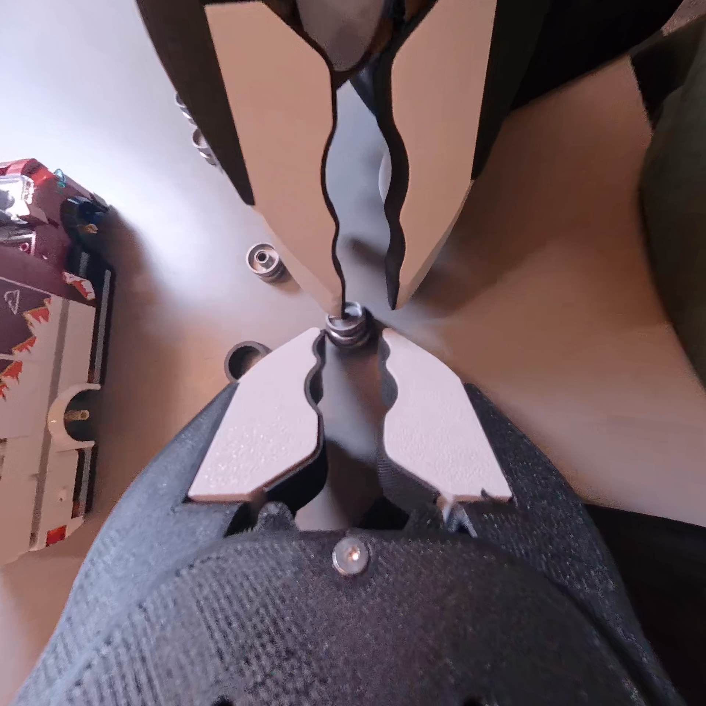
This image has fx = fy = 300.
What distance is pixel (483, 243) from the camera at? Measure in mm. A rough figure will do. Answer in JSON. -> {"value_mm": 151}
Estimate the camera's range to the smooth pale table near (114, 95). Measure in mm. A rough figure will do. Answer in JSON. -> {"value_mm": 197}
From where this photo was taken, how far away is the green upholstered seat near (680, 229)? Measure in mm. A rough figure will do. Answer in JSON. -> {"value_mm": 127}
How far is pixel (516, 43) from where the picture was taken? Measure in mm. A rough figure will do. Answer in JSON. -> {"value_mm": 77}
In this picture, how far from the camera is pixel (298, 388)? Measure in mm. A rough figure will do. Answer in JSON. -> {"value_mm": 91}
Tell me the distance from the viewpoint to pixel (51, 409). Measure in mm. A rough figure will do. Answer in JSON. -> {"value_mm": 135}
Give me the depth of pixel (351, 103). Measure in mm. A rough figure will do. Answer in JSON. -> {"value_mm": 175}
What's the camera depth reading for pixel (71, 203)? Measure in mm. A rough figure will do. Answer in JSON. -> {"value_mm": 159}
